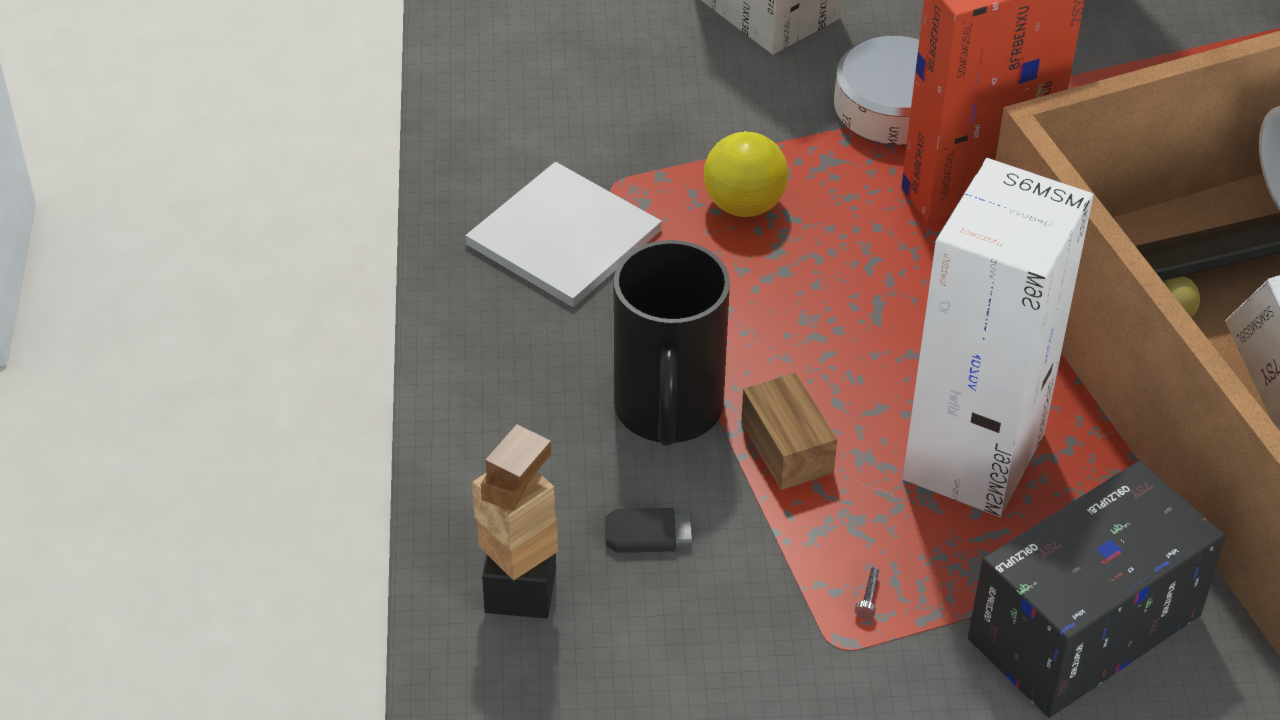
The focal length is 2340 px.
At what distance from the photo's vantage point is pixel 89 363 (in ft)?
8.373

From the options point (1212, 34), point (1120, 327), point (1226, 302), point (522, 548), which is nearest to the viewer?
point (522, 548)

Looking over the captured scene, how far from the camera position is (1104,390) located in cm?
145.4

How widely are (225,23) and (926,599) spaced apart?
71.51 inches

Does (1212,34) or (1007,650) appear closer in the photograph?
(1007,650)

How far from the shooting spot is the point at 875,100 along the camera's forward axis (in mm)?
1608

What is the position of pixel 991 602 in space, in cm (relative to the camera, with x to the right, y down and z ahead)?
(19.6, 13.5, 130.2)

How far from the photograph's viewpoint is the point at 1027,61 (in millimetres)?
1504

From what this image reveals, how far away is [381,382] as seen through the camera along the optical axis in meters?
2.536

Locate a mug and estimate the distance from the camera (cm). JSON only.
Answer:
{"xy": [670, 353], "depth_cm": 136.6}

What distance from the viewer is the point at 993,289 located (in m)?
1.278

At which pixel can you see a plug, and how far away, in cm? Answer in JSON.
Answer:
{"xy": [647, 530], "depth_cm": 138.6}

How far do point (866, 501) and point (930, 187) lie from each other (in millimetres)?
252

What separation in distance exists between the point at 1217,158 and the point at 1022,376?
0.348 m

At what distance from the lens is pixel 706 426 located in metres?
1.445

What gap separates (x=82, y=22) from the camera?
2946 mm

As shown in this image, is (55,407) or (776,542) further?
(55,407)

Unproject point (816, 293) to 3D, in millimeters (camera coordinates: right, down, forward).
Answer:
(115, -44, 1531)

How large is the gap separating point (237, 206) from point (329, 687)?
693 mm
